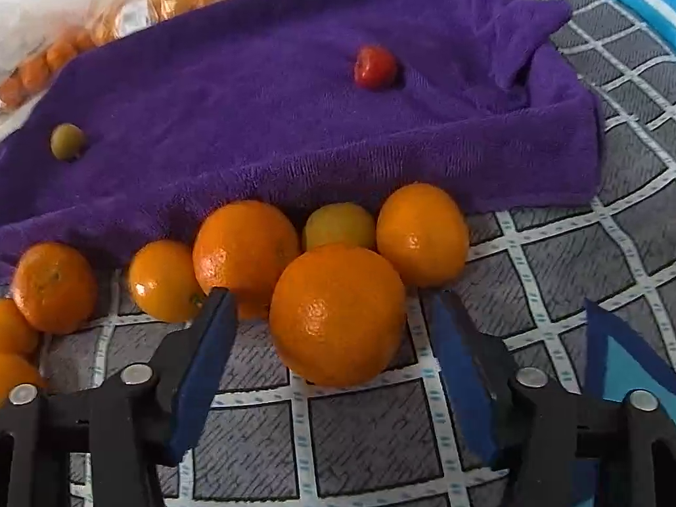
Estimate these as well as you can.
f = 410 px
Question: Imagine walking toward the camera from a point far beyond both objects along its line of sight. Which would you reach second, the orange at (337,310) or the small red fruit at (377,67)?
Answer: the orange

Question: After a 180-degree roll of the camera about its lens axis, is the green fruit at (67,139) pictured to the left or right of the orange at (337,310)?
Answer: right

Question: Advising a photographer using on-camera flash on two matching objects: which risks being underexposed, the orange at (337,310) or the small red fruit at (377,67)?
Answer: the small red fruit

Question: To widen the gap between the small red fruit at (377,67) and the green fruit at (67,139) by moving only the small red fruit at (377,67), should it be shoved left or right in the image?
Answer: right

